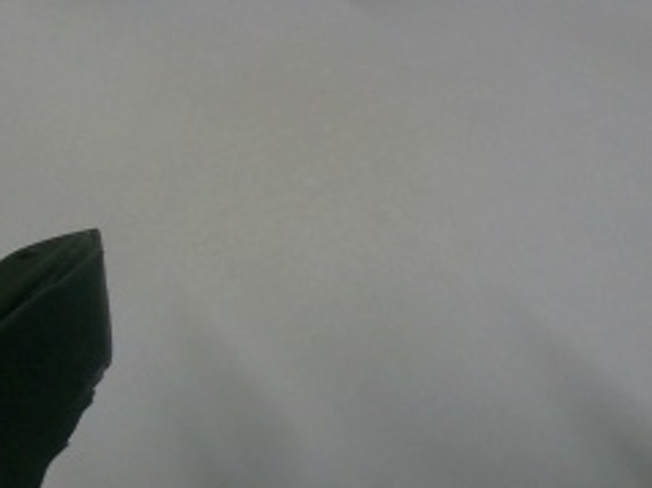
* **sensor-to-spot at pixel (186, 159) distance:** 23.0 centimeters
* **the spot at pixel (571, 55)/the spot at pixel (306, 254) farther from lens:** the spot at pixel (571, 55)
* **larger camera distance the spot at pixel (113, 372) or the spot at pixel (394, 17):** the spot at pixel (394, 17)
